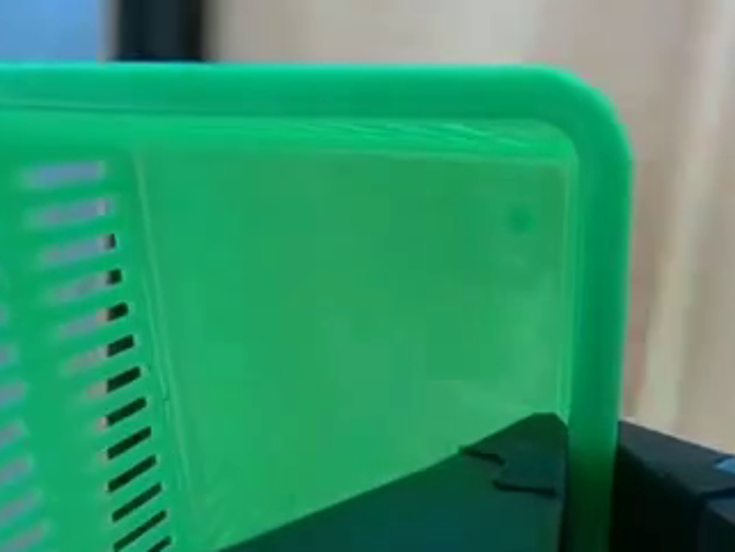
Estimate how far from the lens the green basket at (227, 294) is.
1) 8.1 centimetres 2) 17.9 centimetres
2

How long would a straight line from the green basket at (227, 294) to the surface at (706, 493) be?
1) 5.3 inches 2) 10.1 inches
1

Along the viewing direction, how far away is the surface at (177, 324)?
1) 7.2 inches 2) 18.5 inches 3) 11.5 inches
1

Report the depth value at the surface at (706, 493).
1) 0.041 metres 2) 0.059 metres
2

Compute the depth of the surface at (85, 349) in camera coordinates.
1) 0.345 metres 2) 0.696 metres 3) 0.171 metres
3

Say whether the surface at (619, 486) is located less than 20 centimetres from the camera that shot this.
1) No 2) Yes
2

